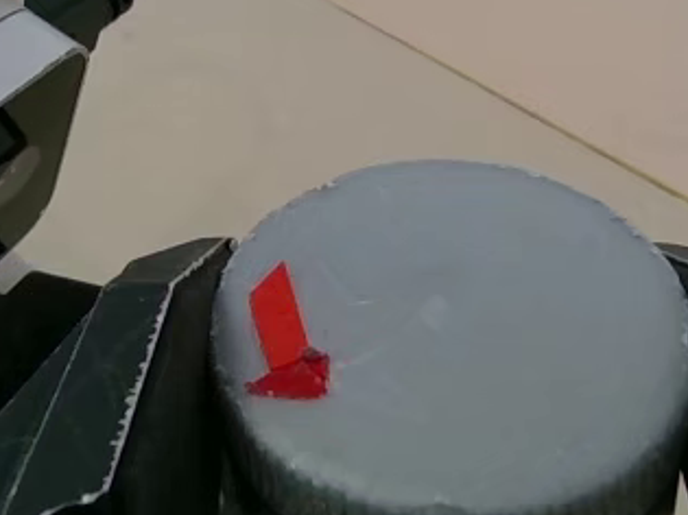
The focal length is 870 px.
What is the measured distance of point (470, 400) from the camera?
0.248ft

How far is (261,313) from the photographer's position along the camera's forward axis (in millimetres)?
85

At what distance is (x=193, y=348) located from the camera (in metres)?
0.082

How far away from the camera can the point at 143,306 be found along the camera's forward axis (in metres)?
0.079

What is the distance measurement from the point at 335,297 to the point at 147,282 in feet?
0.059

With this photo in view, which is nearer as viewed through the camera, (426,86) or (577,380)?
(577,380)

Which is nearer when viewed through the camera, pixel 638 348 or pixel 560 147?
pixel 638 348

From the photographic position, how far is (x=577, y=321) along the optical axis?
0.081 metres

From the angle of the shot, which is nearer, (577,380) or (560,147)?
(577,380)

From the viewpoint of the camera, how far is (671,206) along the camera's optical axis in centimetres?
36.0

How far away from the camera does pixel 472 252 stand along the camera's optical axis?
0.089 metres

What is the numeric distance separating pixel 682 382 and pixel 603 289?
1.2 cm

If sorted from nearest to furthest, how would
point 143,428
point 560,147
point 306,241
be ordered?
point 143,428, point 306,241, point 560,147

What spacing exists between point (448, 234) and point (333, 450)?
2.8 centimetres

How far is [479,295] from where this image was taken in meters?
0.084

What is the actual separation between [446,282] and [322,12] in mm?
491

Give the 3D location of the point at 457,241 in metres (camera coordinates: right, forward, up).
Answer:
(0.012, 0.090, 0.002)

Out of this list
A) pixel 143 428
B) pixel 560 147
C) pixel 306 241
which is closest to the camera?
pixel 143 428

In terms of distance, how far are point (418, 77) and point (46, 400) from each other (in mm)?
421

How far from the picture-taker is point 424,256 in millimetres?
88

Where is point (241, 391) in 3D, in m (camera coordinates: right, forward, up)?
(-0.009, 0.079, -0.012)

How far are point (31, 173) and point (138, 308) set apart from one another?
6.0cm

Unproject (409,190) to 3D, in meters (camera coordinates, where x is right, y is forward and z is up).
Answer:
(0.007, 0.097, 0.008)
